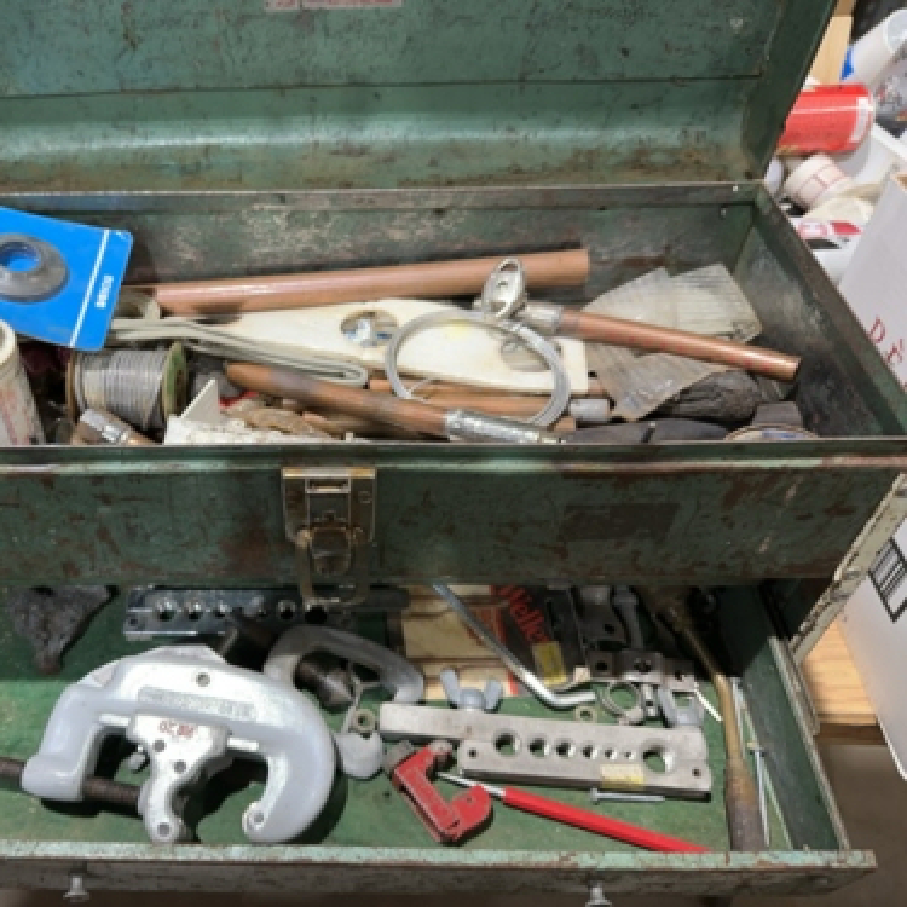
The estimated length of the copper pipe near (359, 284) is 243 mm.
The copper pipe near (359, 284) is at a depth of 641 mm.
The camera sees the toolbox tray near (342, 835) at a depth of 554 mm.
